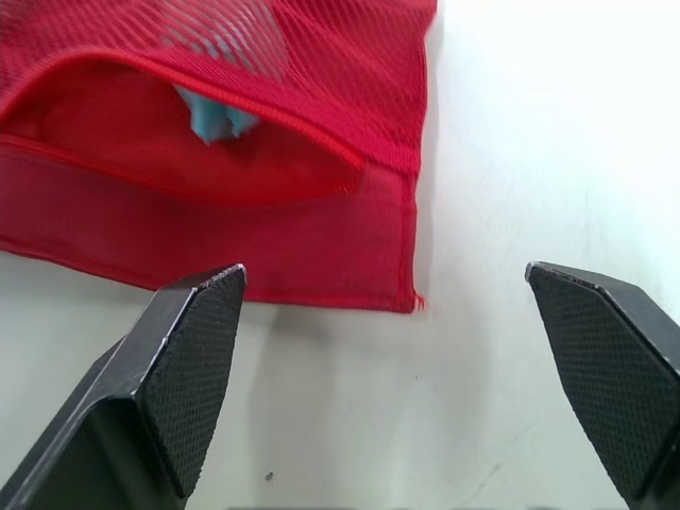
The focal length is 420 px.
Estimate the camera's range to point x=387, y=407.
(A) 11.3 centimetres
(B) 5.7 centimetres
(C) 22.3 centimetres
(A)
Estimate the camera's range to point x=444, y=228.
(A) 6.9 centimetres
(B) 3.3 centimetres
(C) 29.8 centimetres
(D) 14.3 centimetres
(D)
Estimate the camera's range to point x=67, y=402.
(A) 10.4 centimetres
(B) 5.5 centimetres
(B)
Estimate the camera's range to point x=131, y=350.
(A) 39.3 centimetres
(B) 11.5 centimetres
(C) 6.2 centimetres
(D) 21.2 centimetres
(C)
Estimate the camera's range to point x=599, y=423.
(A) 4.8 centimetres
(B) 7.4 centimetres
(B)
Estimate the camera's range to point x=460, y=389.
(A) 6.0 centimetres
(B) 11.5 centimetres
(B)
